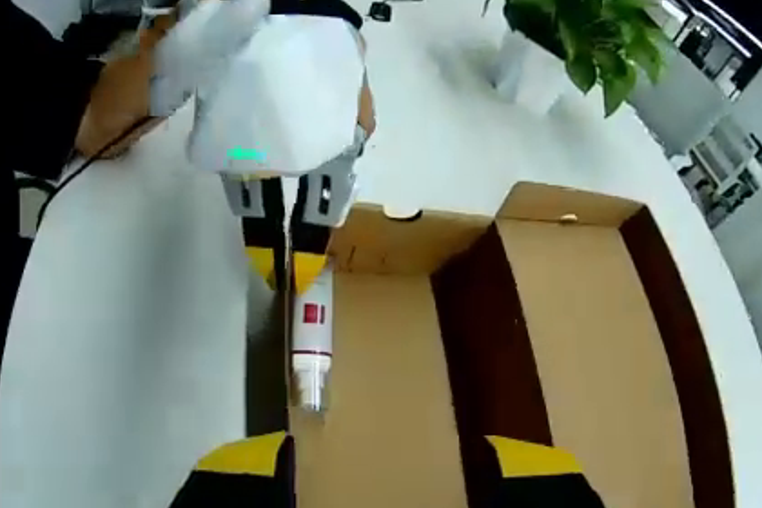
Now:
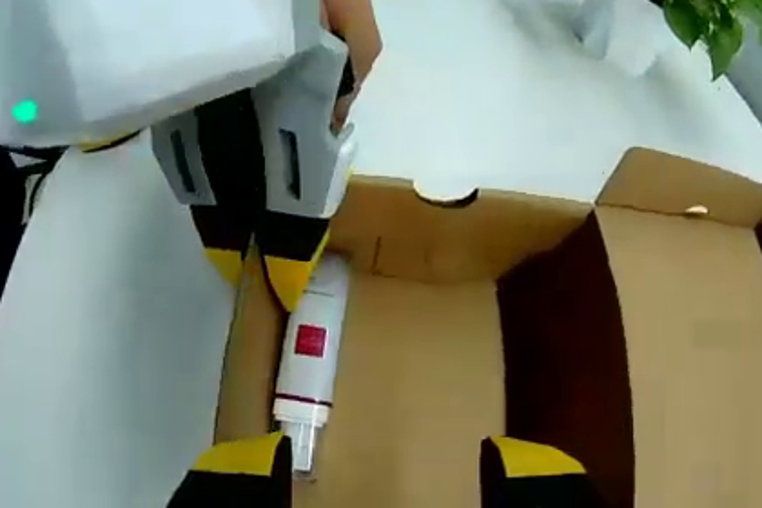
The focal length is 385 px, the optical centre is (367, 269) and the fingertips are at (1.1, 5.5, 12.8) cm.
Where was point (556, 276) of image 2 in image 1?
[471, 272]
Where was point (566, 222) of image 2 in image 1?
[476, 230]
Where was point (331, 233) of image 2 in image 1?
[332, 238]
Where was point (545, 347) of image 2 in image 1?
[469, 322]
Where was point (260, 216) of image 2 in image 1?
[292, 218]
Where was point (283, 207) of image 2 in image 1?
[314, 220]
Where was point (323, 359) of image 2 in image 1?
[322, 326]
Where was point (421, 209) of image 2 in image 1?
[385, 224]
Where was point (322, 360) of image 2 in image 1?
[322, 326]
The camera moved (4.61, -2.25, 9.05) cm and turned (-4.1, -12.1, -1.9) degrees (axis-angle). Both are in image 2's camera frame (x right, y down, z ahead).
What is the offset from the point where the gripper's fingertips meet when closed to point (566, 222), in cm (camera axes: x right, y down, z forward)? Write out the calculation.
In image 1: (476, 230)
Lens distortion: too large to triangulate
Depth by eye: about 17.4 cm
Right of the camera: about 10.0 cm
Down from the camera: about -2.4 cm
From the fingertips = (right, down, depth) - fingertips = (10.0, -2.4, 17.4) - (1.1, 5.5, 12.8) = (8.9, -7.9, 4.6) cm
Would closing now pinch that exact spot? no
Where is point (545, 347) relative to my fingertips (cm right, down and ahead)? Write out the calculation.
In image 1: (469, 322)
Lens distortion: too large to triangulate
Depth by eye: about 19.9 cm
Right of the camera: about 10.1 cm
Down from the camera: about 4.4 cm
From the fingertips = (right, down, depth) - fingertips = (10.1, 4.4, 19.9) - (1.1, 5.5, 12.8) = (9.0, -1.1, 7.1) cm
Would closing now pinch that exact spot? no
